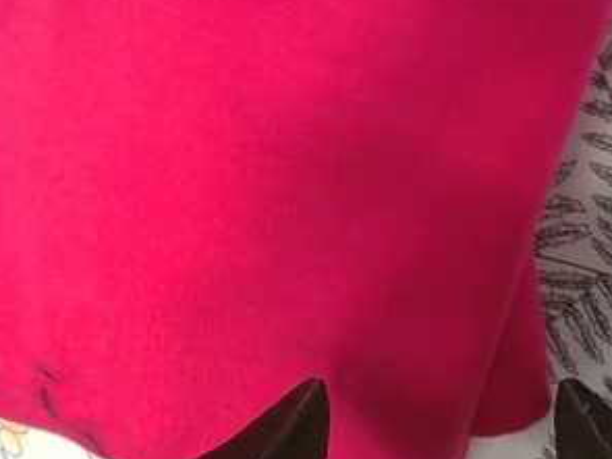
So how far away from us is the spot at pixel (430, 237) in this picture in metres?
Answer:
0.135
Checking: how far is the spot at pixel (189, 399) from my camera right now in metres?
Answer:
0.169
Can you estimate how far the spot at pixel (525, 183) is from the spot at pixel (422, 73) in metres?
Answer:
0.023
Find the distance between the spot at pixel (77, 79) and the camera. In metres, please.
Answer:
0.154
